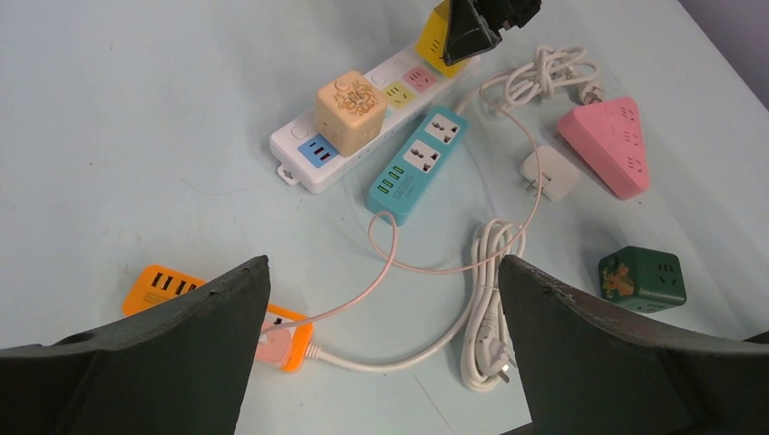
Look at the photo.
**Is it the blue power strip at x=399, y=188 or the white plug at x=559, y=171 that is farther from the gripper's fingertips?
[a] the blue power strip
[b] the white plug**
[b]

**Select right or left: where are the gripper jaws relative to the white power strip at x=404, y=77 in the photo?
[a] left
[b] right**
[a]

**which way does the white plug move in the image to get to the white power strip at x=404, y=77, up or down?
[a] up
[b] down**
[a]

